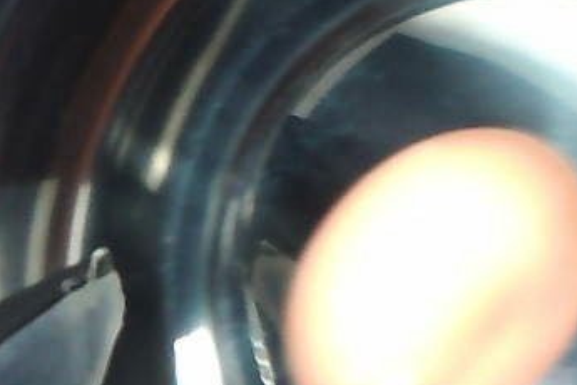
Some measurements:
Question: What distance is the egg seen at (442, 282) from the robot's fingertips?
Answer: 29 mm

